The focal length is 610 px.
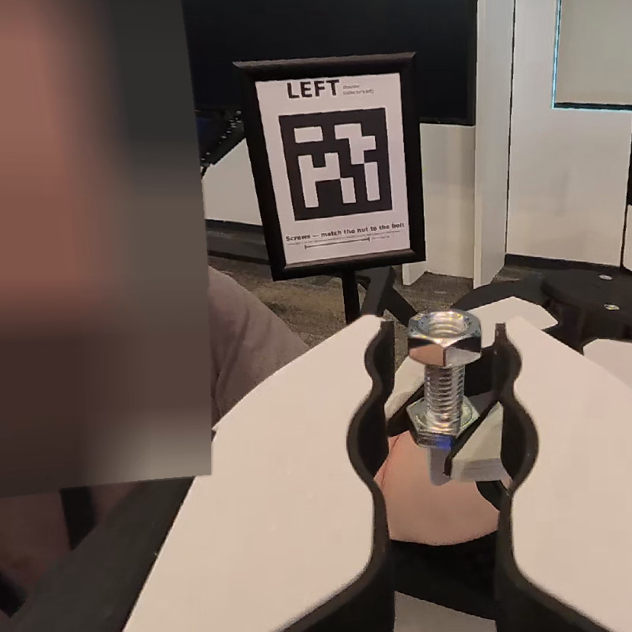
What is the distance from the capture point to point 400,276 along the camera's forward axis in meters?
2.922

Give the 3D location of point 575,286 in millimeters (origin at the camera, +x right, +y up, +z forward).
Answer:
(103, 12, 223)

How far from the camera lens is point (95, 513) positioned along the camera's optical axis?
1.429 ft

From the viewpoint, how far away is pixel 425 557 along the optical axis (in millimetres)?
477

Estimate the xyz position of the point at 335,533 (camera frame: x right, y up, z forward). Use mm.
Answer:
(4, -28, 77)

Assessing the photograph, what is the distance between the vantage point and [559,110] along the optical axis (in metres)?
2.585

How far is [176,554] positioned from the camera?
3.10 inches

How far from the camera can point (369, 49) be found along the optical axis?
143.7 cm

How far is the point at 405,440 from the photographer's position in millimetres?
472

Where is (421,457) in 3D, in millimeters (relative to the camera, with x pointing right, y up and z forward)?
(85, -107, 446)

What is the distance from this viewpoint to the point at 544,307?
216 millimetres

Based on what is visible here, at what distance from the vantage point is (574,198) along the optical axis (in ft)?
8.801
